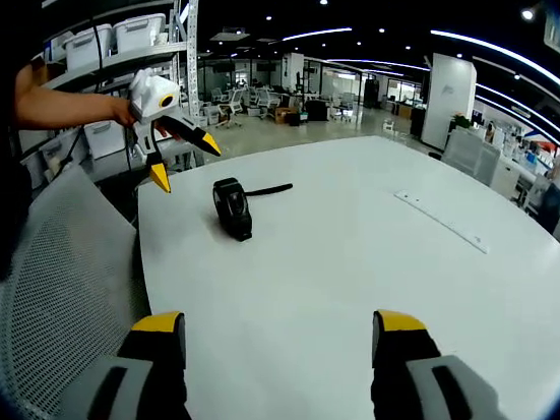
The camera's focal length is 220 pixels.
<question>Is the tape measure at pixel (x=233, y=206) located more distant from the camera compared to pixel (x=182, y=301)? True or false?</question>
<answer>true</answer>
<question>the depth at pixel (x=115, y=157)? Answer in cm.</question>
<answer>approximately 95.2 cm</answer>
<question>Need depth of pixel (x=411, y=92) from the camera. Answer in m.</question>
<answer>approximately 4.523 m</answer>
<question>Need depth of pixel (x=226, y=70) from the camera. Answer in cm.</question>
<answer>approximately 485.8 cm</answer>
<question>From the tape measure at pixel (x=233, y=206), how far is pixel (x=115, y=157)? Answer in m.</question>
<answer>approximately 1.103 m</answer>
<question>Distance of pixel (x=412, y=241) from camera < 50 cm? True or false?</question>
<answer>true</answer>
